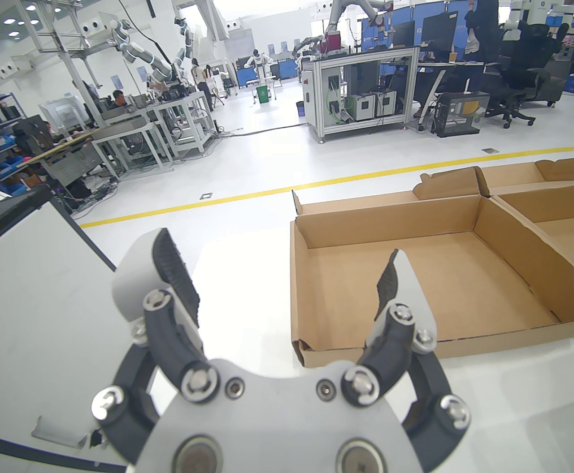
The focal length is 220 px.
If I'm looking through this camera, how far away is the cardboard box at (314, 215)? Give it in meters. 0.377 m
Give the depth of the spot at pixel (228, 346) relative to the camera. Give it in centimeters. 29.2 cm
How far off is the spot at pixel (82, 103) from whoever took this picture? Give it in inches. 131.0 in
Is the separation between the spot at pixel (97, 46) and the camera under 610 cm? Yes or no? yes
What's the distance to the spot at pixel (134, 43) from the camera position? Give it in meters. 2.488 m
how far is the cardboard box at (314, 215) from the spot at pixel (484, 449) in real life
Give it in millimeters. 339 mm
